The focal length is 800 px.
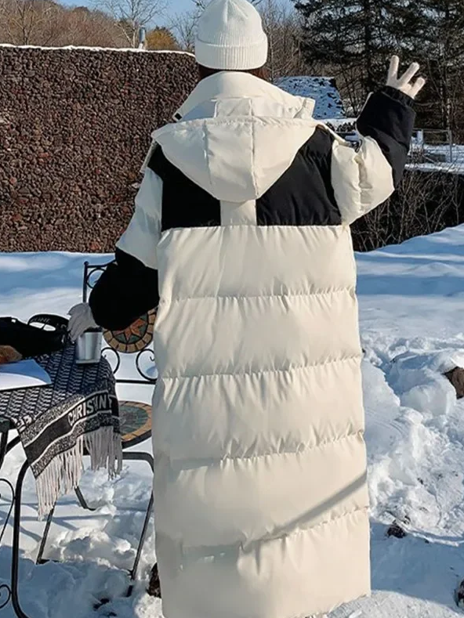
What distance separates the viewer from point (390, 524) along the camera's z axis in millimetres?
2445

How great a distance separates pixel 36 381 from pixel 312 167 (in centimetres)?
76

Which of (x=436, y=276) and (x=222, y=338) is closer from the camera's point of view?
(x=222, y=338)

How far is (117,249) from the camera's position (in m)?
1.62

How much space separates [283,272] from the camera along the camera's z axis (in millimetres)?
1579

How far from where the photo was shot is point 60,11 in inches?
1084

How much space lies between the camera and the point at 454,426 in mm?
3123

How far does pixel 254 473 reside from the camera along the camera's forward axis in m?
1.60

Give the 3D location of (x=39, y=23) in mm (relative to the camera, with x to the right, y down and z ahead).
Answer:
(-5560, -8247, 23410)

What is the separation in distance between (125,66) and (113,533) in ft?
35.6

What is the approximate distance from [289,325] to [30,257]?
6216 millimetres

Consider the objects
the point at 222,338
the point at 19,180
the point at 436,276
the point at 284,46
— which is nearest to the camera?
the point at 222,338

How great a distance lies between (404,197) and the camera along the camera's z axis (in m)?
11.2

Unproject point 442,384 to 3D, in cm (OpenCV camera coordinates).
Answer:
(89, 32, 336)

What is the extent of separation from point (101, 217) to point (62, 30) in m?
14.8

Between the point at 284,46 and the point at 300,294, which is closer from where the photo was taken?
the point at 300,294

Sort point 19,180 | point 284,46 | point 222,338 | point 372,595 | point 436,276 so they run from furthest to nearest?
point 284,46
point 19,180
point 436,276
point 372,595
point 222,338

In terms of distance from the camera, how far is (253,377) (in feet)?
5.18

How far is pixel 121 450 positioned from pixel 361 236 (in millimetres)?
10004

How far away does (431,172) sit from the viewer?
40.4 feet

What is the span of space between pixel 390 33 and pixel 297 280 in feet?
77.9

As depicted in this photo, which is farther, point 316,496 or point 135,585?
point 135,585

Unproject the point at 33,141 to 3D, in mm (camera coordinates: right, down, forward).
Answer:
(-2977, -2514, 12126)
